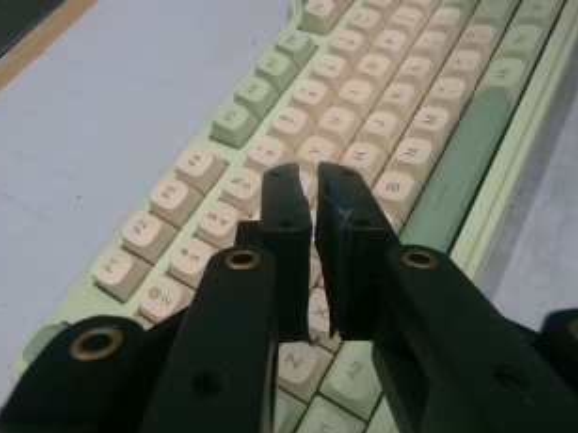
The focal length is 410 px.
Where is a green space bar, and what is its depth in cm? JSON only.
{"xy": [437, 217], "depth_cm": 15.0}
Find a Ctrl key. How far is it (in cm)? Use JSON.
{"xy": [328, 432], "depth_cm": 12.2}
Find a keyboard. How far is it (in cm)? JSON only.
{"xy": [396, 89], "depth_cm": 18.5}
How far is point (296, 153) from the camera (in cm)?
17.8
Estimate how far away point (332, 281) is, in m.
0.087
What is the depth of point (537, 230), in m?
0.166
